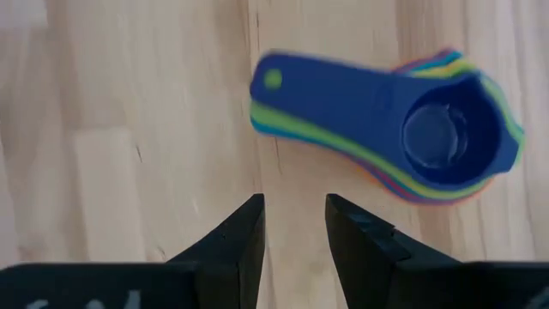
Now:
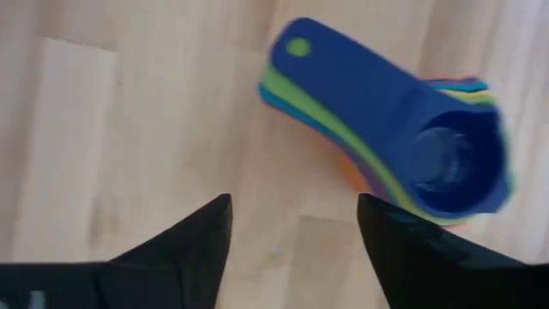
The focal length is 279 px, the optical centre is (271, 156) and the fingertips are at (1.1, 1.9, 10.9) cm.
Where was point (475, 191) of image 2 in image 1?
[483, 155]
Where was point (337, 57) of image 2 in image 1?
[308, 78]
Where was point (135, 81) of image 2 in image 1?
[149, 144]
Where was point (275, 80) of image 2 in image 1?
[261, 112]
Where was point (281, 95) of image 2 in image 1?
[271, 123]
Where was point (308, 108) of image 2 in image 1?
[296, 128]
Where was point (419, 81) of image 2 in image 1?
[390, 73]
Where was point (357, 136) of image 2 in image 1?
[347, 141]
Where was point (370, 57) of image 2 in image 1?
[337, 69]
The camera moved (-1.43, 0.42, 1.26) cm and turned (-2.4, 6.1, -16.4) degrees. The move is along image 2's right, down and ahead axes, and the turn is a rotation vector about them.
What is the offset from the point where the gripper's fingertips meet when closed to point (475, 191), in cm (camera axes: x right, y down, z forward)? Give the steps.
Match in image 1: (483, 155)
Lens distortion: small
With the camera's turn undone = (483, 155) rotated by (2.4, -6.1, 16.4) degrees = (433, 196)
Disparity in x = 433 - 475 = -42 px
Pixels from centre = 433 - 271 = 162 px
Depth = (focal length · move right - pixels from centre · move ahead) / disparity = (279 · (-1.43) - 162 · 1.26) / (-42) = (-398.97 - 204.12) / (-42) = -603.09 / (-42) = 14.4 cm
Right of the camera ≈ 10.7 cm
Down from the camera ≈ 1.8 cm
Offset = (right, down, depth) - fingertips = (10.7, 1.8, 14.4) - (1.1, 1.9, 10.9) = (9.6, -0.1, 3.5) cm
Would the fingertips close on that exact spot? no
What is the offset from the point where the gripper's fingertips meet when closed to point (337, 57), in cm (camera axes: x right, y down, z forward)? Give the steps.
Match in image 1: (308, 78)
Lens distortion: small
With the camera's turn undone = (308, 78) rotated by (2.4, -6.1, 16.4) degrees = (301, 76)
Disparity in x = 301 - 337 = -36 px
Pixels from centre = 301 - 271 = 30 px
Depth = (focal length · move right - pixels from centre · move ahead) / disparity = (279 · (-1.43) - 30 · 1.26) / (-36) = (-398.97 - 37.8) / (-36) = -436.77 / (-36) = 12.1 cm
Right of the camera = (x - centre x) · depth / focal length = (337 - 271) · 12.1 / 279 = 2.9 cm
Down from the camera = (y - centre y) · depth / focal length = (57 - 156) · 12.1 / 279 = -4.3 cm
Offset = (right, down, depth) - fingertips = (2.9, -4.3, 12.1) - (1.1, 1.9, 10.9) = (1.8, -6.2, 1.2) cm
Would the fingertips close on that exact spot? no
